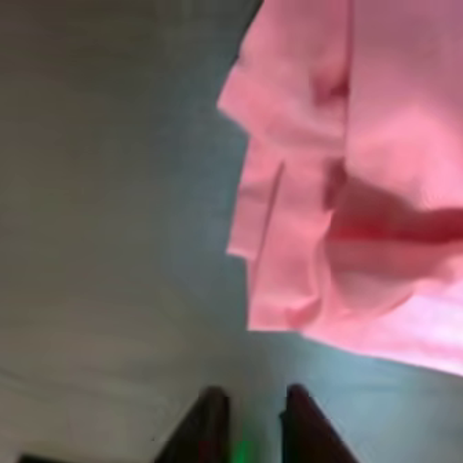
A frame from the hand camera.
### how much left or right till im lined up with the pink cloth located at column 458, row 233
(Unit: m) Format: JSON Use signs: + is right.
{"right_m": 0.067}

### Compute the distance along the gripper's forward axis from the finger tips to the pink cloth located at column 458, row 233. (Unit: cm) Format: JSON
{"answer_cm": 5.7}

